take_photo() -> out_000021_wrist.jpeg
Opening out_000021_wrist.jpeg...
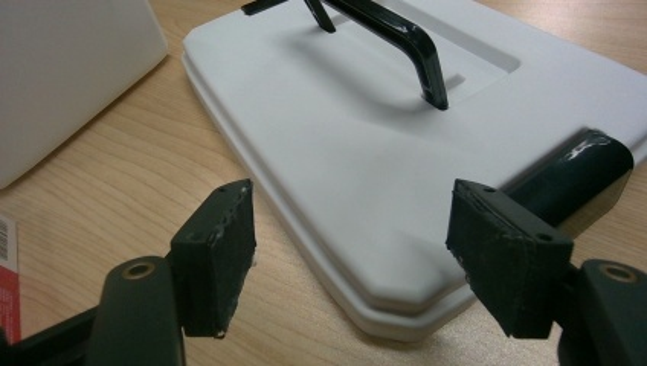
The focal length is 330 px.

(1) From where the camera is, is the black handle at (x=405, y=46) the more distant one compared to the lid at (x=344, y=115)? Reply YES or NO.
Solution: NO.
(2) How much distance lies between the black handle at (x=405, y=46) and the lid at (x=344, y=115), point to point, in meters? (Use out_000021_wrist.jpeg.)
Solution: 0.042
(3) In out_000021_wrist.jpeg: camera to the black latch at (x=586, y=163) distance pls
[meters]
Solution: 0.129
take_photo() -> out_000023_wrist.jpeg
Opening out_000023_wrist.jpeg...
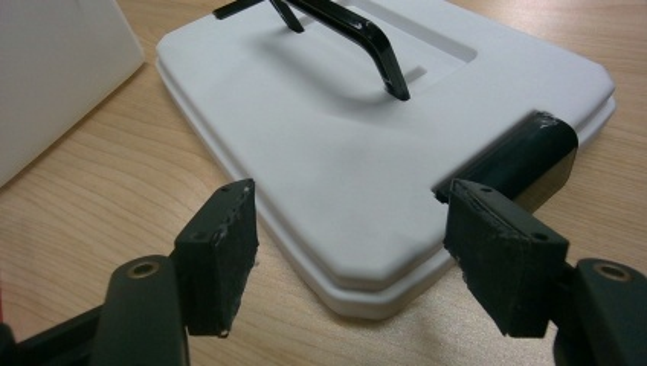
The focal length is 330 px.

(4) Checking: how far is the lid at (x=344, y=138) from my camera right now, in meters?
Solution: 0.153
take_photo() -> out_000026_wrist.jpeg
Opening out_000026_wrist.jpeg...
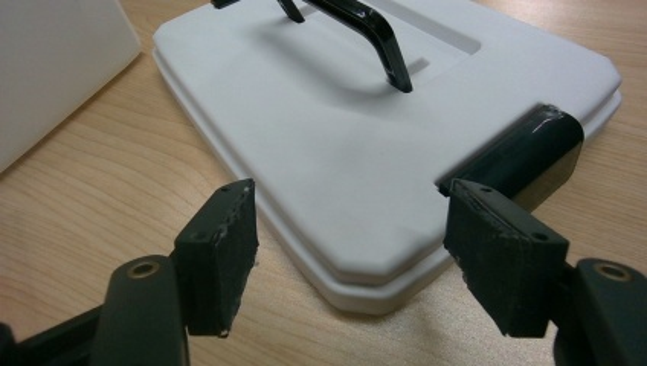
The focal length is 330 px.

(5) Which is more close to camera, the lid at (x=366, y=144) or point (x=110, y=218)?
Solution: lid at (x=366, y=144)
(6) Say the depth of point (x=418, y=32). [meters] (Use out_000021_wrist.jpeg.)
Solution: 0.127
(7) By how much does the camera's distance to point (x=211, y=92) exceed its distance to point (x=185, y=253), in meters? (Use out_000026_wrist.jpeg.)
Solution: 0.110
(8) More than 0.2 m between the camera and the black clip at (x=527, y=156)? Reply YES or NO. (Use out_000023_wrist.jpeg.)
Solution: NO.
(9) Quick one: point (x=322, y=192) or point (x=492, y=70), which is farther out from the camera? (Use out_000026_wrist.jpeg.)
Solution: point (x=492, y=70)
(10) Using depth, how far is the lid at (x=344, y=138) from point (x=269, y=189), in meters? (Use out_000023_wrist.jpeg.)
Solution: 0.042
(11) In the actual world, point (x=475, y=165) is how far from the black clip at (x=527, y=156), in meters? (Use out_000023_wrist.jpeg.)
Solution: 0.022
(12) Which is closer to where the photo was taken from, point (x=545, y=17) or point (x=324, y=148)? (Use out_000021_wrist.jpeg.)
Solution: point (x=324, y=148)
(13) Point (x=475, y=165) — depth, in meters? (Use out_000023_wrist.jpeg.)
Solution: 0.137
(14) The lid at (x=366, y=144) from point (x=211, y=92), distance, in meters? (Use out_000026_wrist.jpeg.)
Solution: 0.092
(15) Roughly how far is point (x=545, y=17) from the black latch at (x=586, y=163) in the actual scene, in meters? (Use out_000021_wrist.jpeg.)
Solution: 0.172
